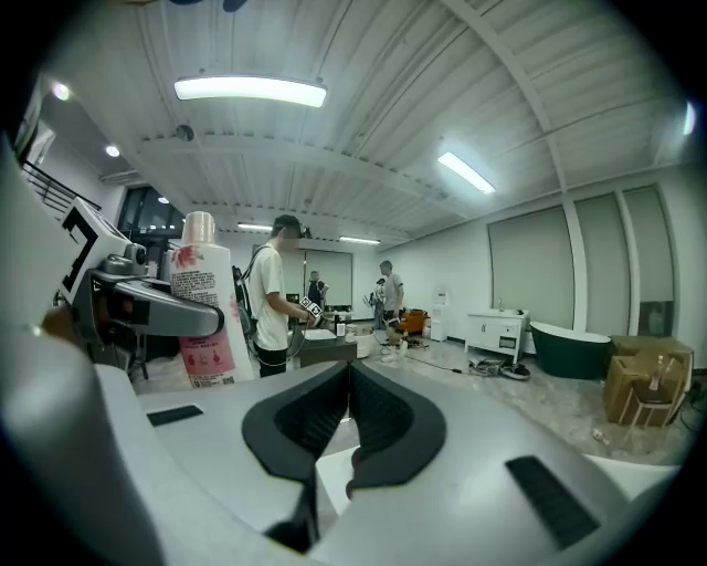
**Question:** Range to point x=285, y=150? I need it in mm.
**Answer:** about 1520 mm

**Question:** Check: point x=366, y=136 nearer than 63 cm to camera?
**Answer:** no

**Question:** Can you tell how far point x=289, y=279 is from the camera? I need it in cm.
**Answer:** about 514.4 cm

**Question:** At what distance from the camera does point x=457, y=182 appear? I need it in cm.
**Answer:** about 217.6 cm

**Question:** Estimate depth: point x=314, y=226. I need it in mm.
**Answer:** about 4127 mm

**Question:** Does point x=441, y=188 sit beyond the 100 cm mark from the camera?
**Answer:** yes

